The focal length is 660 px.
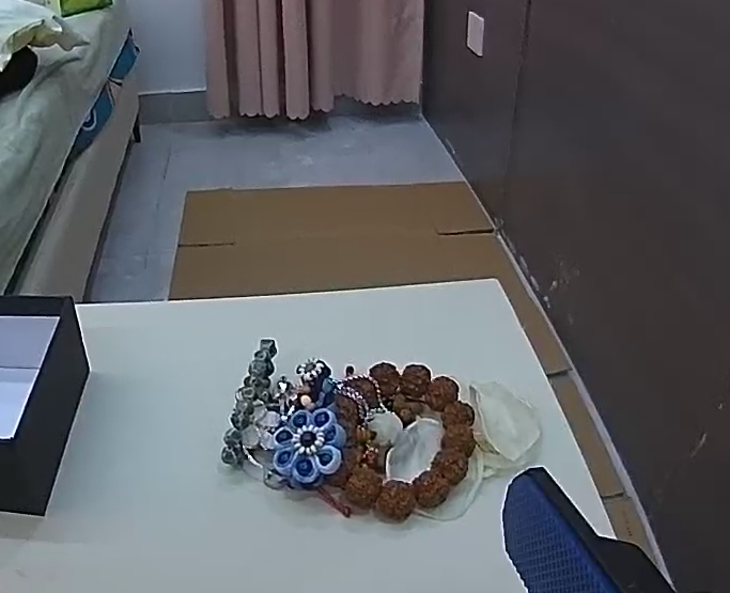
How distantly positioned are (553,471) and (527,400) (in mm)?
56

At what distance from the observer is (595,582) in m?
0.082

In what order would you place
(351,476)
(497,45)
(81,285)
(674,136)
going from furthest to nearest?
(497,45), (81,285), (674,136), (351,476)

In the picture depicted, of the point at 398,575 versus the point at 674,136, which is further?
the point at 674,136

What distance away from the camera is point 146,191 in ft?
5.047

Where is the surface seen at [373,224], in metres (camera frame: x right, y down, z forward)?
(0.020, -0.156, 1.438)

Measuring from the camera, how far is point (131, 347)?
41.4 cm

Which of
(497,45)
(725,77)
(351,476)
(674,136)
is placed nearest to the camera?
(351,476)

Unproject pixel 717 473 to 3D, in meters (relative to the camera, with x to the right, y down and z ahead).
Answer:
(0.437, 0.209, 0.695)

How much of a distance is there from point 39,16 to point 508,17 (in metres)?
0.888

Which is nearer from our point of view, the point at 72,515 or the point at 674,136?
the point at 72,515

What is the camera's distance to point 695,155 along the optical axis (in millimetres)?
729

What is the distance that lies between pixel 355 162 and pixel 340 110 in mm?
378

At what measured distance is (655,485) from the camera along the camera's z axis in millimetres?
834

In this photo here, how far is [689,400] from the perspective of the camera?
0.765 m

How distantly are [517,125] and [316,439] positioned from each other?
3.562 feet

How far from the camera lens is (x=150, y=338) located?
42.4 cm

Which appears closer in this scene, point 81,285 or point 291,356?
point 291,356

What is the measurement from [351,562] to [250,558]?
1.91 inches

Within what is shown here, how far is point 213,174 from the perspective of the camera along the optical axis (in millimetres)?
1615

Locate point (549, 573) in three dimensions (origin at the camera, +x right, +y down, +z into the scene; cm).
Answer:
(3.1, 4.3, 9.6)

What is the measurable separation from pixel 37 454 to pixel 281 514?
0.129 metres

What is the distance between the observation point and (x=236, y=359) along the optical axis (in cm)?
41.2
